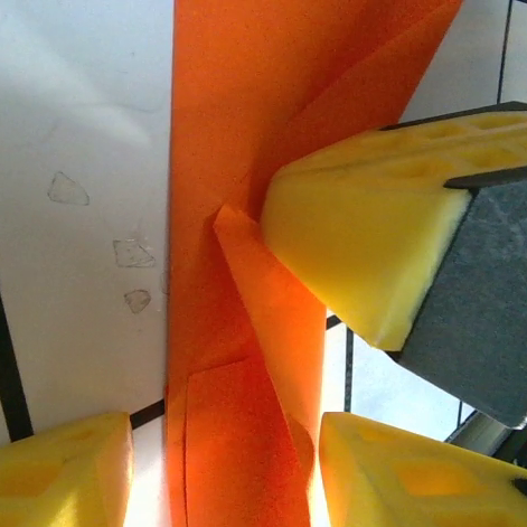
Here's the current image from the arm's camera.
Given the gripper's current pointing direction, how far ahead of the fingertips is the orange paper at (x=231, y=168)? Use centimeters. A rough figure will do.
Answer: ~3 centimeters
Do the fingers need to come up or go down in the wrist cam's view to aim at the orange paper at (x=231, y=168)?
Answer: up
